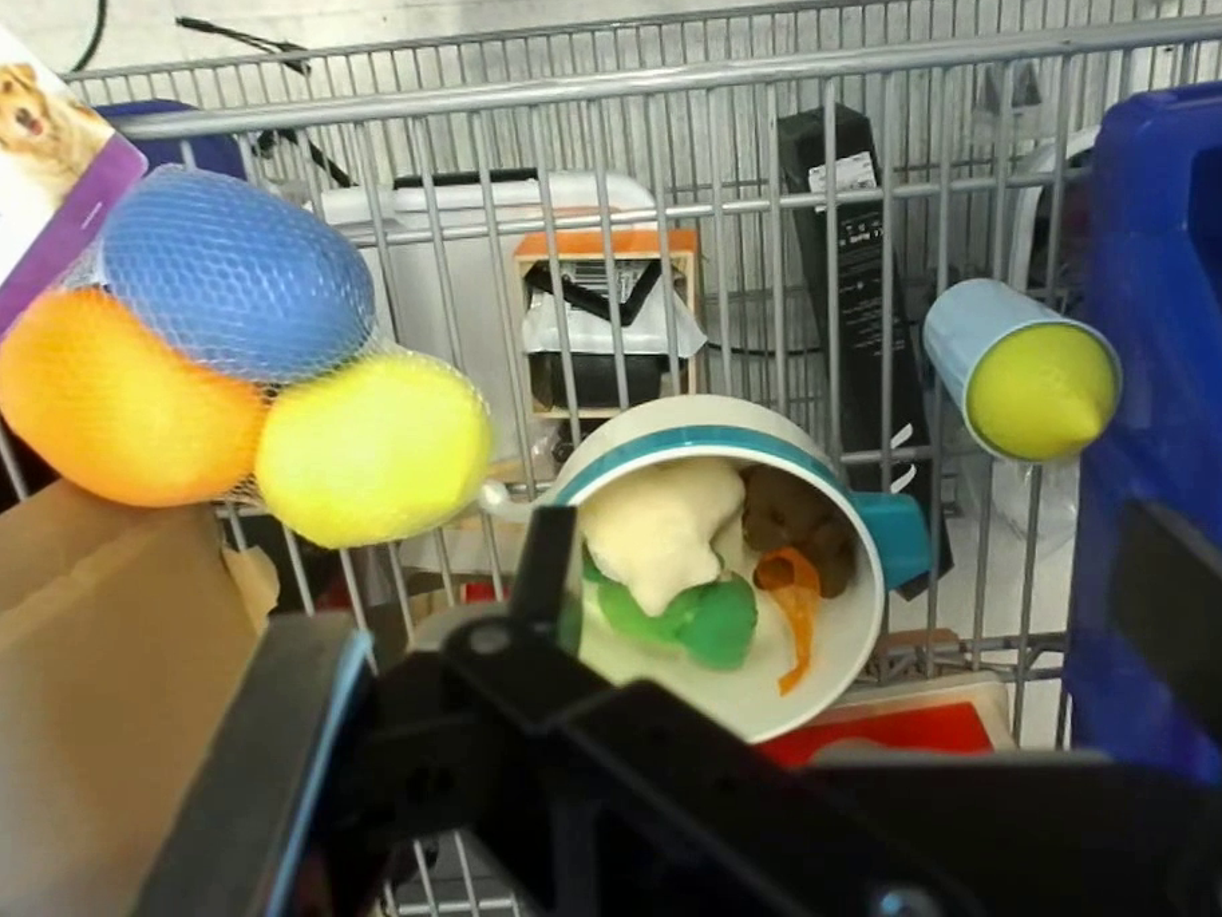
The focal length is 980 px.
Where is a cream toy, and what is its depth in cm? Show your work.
Pixel: (653, 517)
Edges: (600, 570), (742, 482)
Size in the image = √((742 − 600)² + (570 − 482)²) = 167 px
Physical size ≈ 6.2 cm
Distance from the camera = focal length × physical size ÷ size in the image = 980 × 6.2 ÷ 167 = 36.4 cm
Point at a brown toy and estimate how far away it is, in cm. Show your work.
Pixel: (790, 517)
Edges: (746, 492), (854, 566)
Size in the image = √((854 − 746)² + (566 − 492)²) = 131 px
Physical size ≈ 4.9 cm
Distance from the camera = focal length × physical size ÷ size in the image = 980 × 4.9 ÷ 131 = 36.7 cm
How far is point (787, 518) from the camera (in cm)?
36.1
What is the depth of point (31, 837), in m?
0.317
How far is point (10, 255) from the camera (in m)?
0.322
